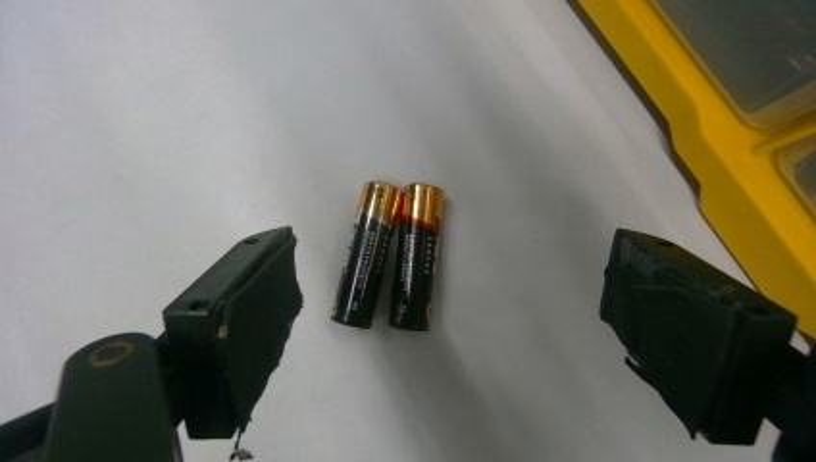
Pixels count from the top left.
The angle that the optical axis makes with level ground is 81°.
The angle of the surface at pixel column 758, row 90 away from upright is 2°.
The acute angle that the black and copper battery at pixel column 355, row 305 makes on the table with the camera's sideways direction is 77°.
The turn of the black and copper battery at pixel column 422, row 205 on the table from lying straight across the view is 83°.
